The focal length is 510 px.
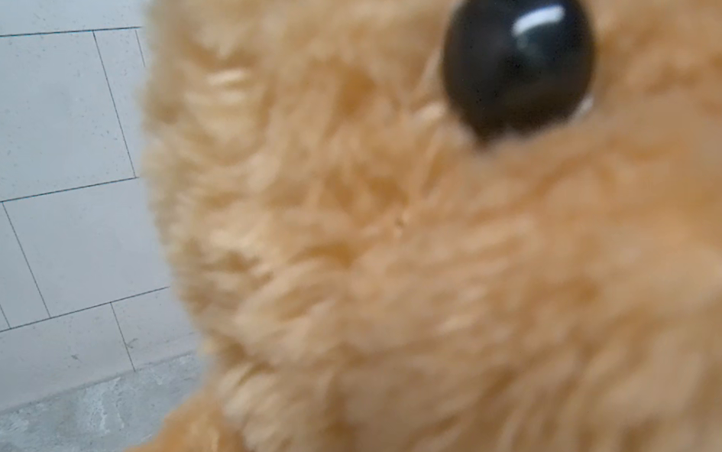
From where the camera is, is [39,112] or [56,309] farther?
[56,309]

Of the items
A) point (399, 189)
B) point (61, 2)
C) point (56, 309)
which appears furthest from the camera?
point (56, 309)

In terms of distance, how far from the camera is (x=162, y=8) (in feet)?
0.240

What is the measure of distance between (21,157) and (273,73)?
23.00 inches

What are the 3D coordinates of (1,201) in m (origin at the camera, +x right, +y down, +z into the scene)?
(-0.352, -0.016, 0.553)

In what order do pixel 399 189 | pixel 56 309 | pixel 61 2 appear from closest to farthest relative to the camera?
pixel 399 189, pixel 61 2, pixel 56 309

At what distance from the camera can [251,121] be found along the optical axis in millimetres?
67

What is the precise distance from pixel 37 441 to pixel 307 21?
1.912 feet

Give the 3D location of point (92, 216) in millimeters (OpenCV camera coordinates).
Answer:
(-285, -3, 589)

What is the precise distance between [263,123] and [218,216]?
1.2cm

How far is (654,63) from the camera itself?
0.052 meters

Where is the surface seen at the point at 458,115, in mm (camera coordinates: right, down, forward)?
(11, -11, 58)

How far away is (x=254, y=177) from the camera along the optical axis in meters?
0.066

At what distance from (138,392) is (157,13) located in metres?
0.569

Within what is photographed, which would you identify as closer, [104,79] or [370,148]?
[370,148]

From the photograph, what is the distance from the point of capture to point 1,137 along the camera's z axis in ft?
1.784

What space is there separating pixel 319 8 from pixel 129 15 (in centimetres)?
57.4

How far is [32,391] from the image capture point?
0.594 m

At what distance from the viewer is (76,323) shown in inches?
23.73

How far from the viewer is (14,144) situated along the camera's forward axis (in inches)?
21.61

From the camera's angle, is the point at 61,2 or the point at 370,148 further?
the point at 61,2

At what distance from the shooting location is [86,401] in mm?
561

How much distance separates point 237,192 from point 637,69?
47 mm
